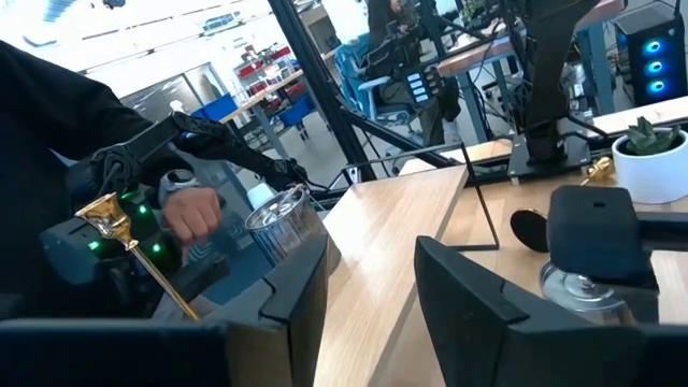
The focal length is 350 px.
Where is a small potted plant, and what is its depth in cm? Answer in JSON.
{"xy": [646, 151], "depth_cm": 44.3}
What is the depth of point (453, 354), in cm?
7.9
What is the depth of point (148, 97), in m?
4.382
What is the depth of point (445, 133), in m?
2.173
